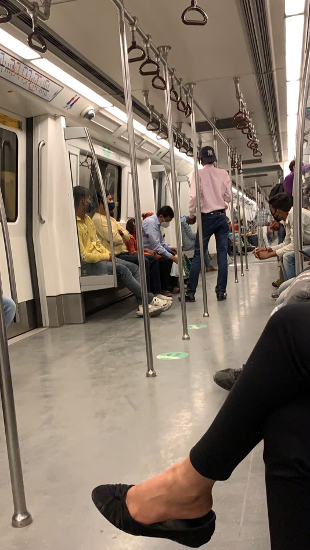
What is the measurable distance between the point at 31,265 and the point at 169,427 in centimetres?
359

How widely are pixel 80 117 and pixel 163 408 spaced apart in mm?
4248

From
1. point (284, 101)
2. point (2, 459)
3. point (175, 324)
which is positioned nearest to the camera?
point (2, 459)

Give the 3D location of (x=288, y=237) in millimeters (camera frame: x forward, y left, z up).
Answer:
(5429, -1406, 396)

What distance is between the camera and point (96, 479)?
5.98ft

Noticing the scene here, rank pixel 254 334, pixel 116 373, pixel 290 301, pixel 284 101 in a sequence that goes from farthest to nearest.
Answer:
pixel 284 101
pixel 254 334
pixel 116 373
pixel 290 301

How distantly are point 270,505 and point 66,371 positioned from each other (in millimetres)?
2709

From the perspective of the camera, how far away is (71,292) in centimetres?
559

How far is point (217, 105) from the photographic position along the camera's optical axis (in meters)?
7.13

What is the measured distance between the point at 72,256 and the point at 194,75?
8.01ft

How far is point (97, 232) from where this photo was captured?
18.5 ft

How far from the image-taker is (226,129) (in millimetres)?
8706

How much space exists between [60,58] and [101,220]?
5.46 ft

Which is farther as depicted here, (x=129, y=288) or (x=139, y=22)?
(x=129, y=288)

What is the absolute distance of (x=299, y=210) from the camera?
117 inches

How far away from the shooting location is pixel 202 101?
6.91 metres

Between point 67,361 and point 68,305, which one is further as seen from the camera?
point 68,305

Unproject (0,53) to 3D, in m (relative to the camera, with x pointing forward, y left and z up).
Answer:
(4.02, 1.18, 1.69)

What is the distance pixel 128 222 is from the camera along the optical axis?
25.1 feet

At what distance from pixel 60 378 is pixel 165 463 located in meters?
1.57

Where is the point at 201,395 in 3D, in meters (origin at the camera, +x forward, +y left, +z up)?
(2.71, -0.25, -0.65)

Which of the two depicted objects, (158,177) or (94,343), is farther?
(158,177)

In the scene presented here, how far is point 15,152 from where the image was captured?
534 centimetres
